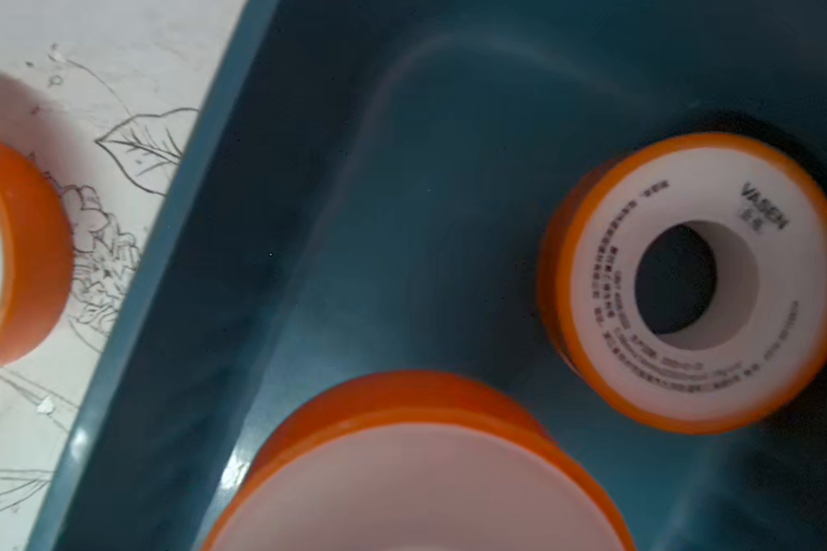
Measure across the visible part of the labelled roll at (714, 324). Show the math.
True size ≈ 6.9 cm
Endpoints: (635, 154), (759, 418)
Apparent size = sqrt((759 - 635)^2 + (418 - 154)^2) = 292 px
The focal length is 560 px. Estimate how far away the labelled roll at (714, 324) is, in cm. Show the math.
Distance from the camera = focal length * true size / apparent size = 560 * 6.9 / 292 = 13.2 cm
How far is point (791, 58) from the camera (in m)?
0.12
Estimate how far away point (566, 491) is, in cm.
7.9
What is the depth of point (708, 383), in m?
0.14
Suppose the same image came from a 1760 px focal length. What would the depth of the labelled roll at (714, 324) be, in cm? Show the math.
Distance from the camera = focal length * true size / apparent size = 1760 * 6.9 / 292 = 41.6 cm
